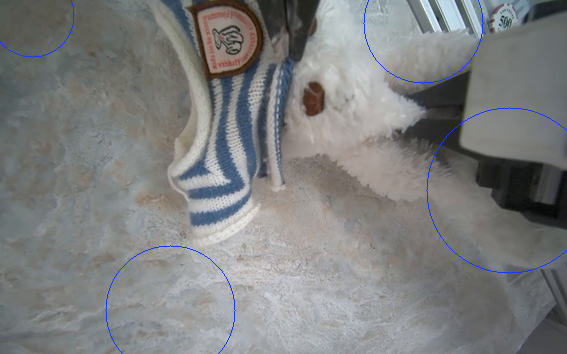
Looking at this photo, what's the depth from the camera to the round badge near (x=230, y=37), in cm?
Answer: 9.8 centimeters
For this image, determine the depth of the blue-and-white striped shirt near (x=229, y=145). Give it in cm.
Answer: 11.0 centimeters
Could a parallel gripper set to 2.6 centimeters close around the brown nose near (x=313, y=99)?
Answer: yes
